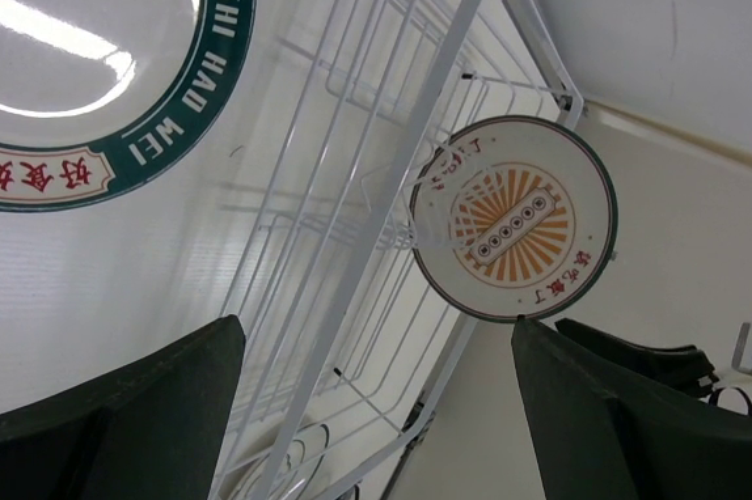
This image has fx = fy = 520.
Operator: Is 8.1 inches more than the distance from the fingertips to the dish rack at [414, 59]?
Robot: no
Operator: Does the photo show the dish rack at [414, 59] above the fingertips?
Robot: yes
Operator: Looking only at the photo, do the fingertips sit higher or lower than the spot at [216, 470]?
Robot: higher
